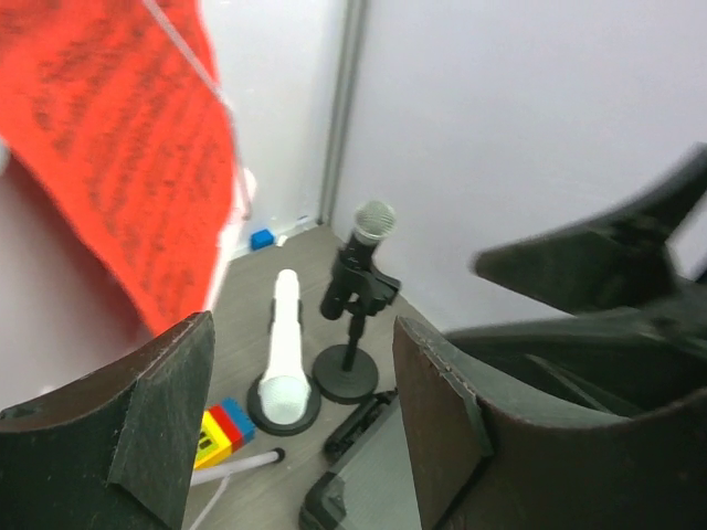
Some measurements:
1. Can you say whether the white microphone at pixel 282,385 must move left to come in line with the gripper, which is not moving?
a: Yes
b: No
b
2. Is the black grey-headed microphone at pixel 373,226 offset to the left relative to the end effector?
a: Yes
b: No
b
3. In this photo, which way must the black grey-headed microphone at pixel 373,226 travel vertically to reach the white microphone at pixel 282,385: up or down?
a: down
b: up
a
4. Does forward motion of 9 cm put the gripper's fingertips on the near side of the point level with the white microphone at pixel 282,385?
a: Yes
b: No
a
